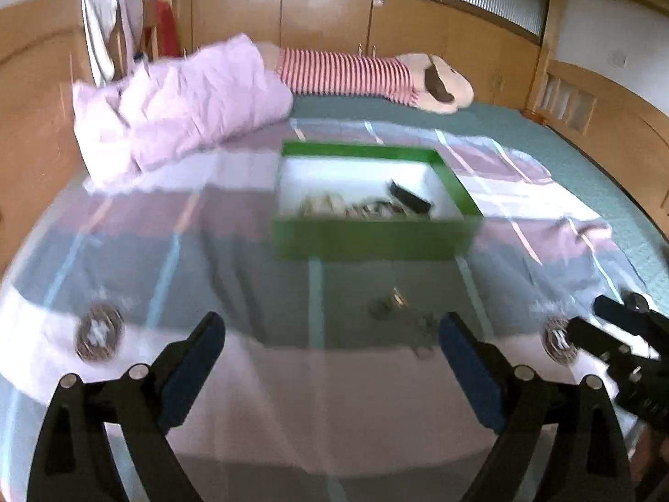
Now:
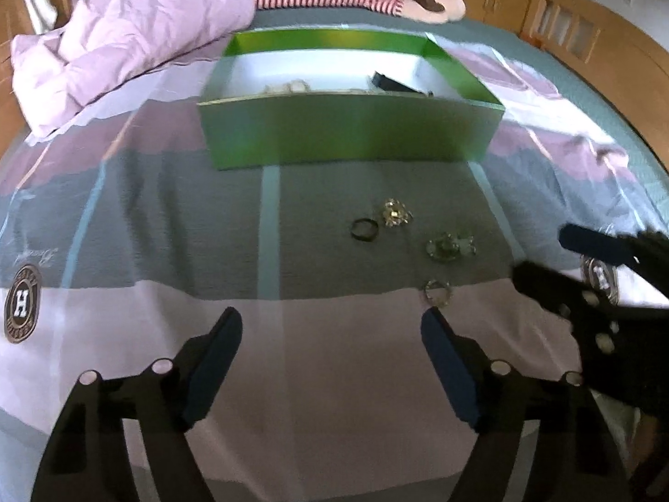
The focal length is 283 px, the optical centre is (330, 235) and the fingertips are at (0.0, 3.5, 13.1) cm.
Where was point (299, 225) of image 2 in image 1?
[335, 304]
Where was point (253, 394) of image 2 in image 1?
[305, 407]
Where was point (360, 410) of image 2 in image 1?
[373, 421]
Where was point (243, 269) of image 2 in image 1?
[299, 329]
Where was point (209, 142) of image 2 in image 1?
[272, 240]
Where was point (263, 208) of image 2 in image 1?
[311, 290]
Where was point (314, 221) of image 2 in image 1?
[345, 302]
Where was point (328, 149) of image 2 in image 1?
[356, 253]
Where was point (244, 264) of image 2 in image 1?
[299, 326]
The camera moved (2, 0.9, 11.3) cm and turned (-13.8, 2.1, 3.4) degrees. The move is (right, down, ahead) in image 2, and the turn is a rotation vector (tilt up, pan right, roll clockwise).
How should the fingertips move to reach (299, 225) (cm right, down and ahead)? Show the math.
In image 1: (335, 304)
Lens distortion: small
Corrected for the turn = (335, 304) rotated by (13.8, -2.1, -3.4) degrees = (327, 234)
Parallax in x = 327 - 299 = 28 px
Pixels from centre = 327 - 330 = -3 px
Depth = (focal length · move right - pixels from centre · move ahead) / parallax = (283 · 2 - (-3) · 11.3) / 28 = (566 - (-33.9)) / 28 = 599.9 / 28 = 21.4 cm
Right of the camera = (x - centre x) · depth / focal length = (299 - 330) · 21.4 / 283 = -2.3 cm
Down from the camera = (y - centre y) · depth / focal length = (225 - 235) · 21.4 / 283 = -0.8 cm
Offset = (right, down, depth) - fingertips = (-2.3, -0.8, 21.4) - (0.0, 3.5, 13.1) = (-2.3, -4.3, 8.3) cm
Would the fingertips close on that exact spot? no
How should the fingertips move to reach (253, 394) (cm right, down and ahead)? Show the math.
In image 1: (305, 407)
Lens distortion: too large to triangulate
Estimated depth ≈ 14.1 cm
Right of the camera ≈ -4.5 cm
Down from the camera ≈ 9.2 cm
Offset = (right, down, depth) - fingertips = (-4.5, 9.2, 14.1) - (0.0, 3.5, 13.1) = (-4.5, 5.7, 1.0) cm
Would the fingertips close on that exact spot? no
